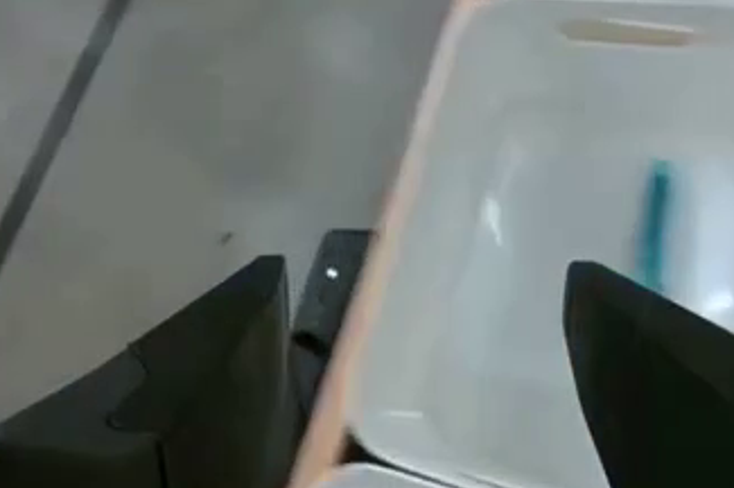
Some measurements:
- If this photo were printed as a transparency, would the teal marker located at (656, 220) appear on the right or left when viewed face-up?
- right
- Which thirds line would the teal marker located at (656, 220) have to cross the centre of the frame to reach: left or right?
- left
